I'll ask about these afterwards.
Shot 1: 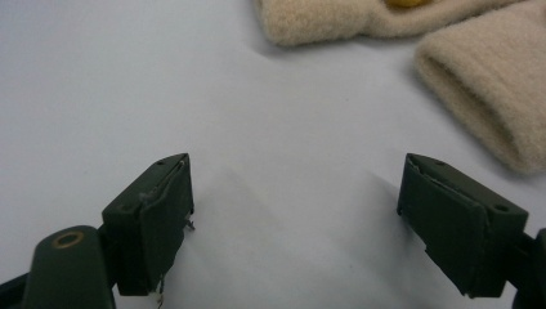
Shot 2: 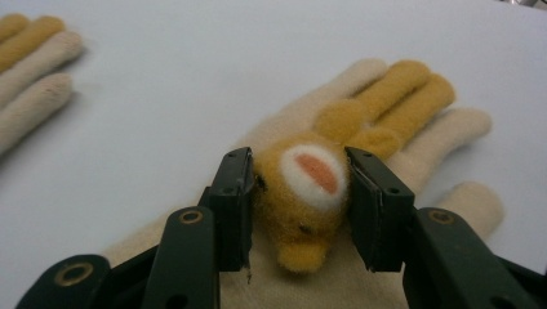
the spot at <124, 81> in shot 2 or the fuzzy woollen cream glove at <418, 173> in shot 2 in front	The fuzzy woollen cream glove at <418, 173> in shot 2.
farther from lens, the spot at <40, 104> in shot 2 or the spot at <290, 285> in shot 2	The spot at <40, 104> in shot 2.
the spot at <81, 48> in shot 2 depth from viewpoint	17.9 cm.
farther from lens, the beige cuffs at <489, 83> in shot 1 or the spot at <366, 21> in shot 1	The spot at <366, 21> in shot 1.
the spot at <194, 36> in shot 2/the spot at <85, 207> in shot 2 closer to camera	The spot at <85, 207> in shot 2.
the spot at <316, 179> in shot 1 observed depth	11.3 cm.
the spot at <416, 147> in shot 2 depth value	11.4 cm.
